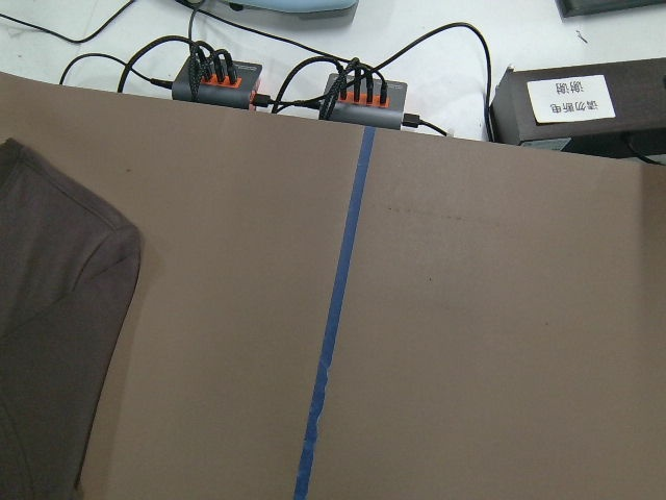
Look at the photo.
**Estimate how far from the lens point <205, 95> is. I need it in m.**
0.555 m

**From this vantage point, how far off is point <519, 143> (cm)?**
49.6 cm

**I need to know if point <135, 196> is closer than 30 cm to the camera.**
no

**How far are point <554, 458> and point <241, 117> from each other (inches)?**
15.8 in

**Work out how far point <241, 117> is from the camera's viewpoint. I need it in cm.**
46.5 cm

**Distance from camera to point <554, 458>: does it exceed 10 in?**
yes

